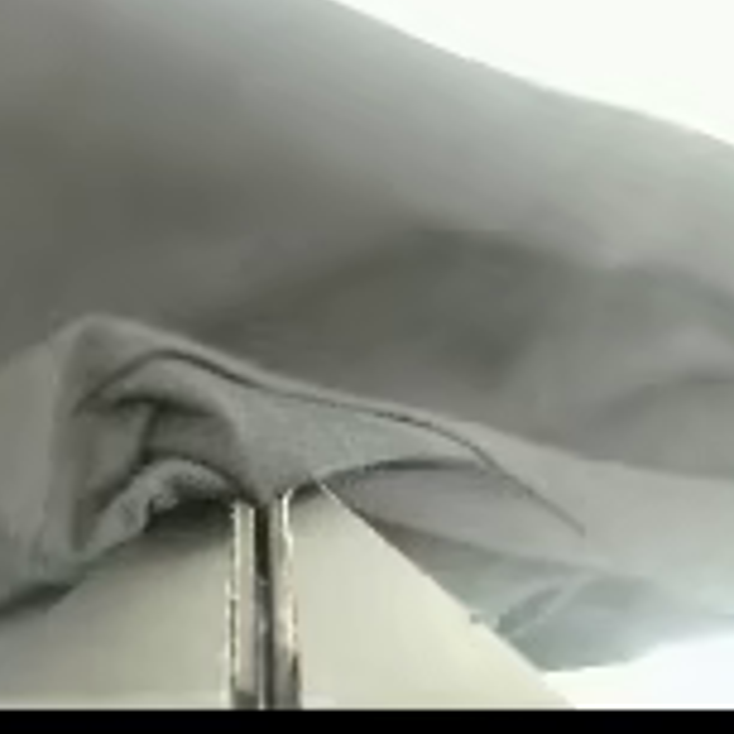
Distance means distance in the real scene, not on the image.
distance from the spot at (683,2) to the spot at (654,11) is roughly 0.5 in
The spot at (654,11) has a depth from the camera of 12.9 in.
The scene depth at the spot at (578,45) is 12.3 in.
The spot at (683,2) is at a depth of 13.1 in.
